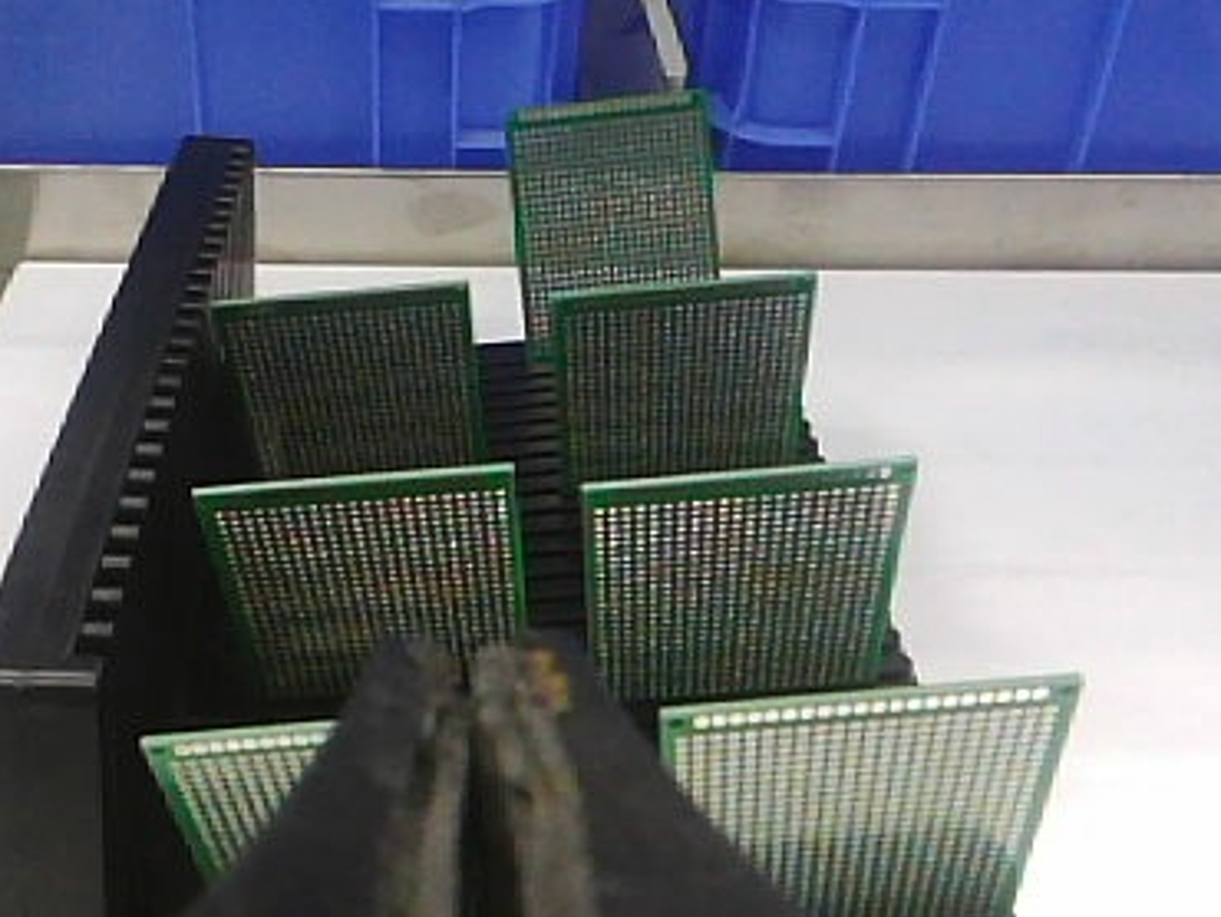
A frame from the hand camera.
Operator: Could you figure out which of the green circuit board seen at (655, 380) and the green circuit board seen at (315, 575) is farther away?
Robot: green circuit board seen at (655, 380)
